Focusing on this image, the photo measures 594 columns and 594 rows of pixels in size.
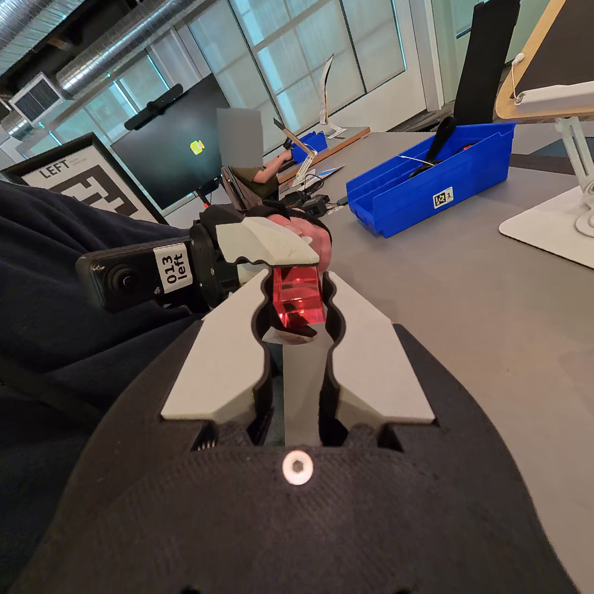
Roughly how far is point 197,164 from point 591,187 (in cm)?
400.8

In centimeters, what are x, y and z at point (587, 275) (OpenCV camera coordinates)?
(33.8, -2.5, 29.0)

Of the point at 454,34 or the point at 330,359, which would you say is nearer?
the point at 330,359

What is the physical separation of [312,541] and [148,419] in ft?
0.149

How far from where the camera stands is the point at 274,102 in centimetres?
439.5

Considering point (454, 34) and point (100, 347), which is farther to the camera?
point (454, 34)

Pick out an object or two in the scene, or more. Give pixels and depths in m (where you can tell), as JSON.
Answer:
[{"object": "grey table", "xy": [450, 305], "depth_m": 0.347}, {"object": "person", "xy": [257, 177]}, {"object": "red see-through cube", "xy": [297, 299]}, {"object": "blue bin", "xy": [434, 193], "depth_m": 0.510}]

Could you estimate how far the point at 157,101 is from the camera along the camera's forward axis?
9.958 feet

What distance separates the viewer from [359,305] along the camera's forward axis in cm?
10.3

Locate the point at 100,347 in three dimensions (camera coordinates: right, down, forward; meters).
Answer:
(-0.220, 0.056, 0.278)

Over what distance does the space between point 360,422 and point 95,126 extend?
627.1 centimetres

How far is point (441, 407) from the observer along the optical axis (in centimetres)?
6.5

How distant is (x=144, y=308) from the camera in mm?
336

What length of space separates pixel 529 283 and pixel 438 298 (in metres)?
0.102

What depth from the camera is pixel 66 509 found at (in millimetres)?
47

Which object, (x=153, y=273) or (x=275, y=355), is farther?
(x=275, y=355)

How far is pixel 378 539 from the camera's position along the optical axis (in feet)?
0.135

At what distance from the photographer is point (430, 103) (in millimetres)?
4358
